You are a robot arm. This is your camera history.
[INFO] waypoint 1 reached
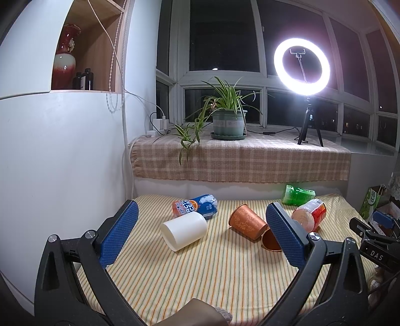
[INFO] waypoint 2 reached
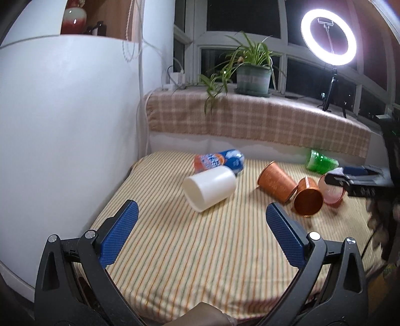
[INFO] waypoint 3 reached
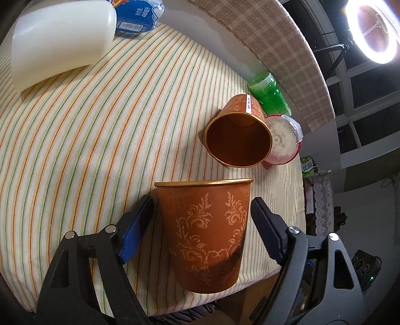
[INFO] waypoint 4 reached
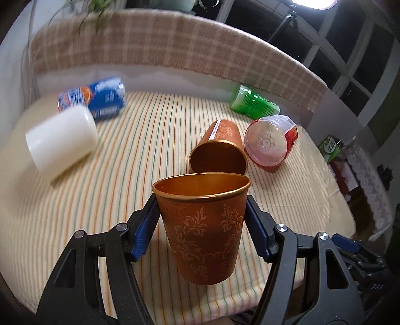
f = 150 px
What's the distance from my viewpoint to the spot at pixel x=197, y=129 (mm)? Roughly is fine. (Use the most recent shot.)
282 millimetres
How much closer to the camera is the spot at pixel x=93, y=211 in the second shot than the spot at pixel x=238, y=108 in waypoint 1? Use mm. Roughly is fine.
249 millimetres
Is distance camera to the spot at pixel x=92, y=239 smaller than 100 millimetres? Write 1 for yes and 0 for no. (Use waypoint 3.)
1
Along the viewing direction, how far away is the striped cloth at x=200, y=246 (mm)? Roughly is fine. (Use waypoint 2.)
232 millimetres
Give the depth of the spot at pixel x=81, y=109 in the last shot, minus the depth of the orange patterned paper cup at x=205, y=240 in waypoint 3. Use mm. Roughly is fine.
66 millimetres
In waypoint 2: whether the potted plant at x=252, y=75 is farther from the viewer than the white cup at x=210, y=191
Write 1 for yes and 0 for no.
1
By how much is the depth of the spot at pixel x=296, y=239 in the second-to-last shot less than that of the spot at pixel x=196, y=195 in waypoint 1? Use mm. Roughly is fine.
508 millimetres
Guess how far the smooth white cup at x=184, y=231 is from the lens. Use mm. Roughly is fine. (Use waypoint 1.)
309 millimetres
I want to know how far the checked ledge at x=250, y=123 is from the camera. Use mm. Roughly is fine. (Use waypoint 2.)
460 millimetres
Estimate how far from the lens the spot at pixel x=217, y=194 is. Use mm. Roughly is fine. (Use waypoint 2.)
289 millimetres
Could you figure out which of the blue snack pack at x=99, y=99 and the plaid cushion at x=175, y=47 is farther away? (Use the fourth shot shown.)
the plaid cushion
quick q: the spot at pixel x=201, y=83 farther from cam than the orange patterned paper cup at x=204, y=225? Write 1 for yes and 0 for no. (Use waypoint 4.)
1
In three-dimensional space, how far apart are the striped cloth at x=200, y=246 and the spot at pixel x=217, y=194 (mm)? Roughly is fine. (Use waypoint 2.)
104 millimetres
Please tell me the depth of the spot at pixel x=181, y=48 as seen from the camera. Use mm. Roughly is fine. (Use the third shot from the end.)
933 millimetres
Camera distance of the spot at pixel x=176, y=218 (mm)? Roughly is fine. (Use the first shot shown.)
337 millimetres
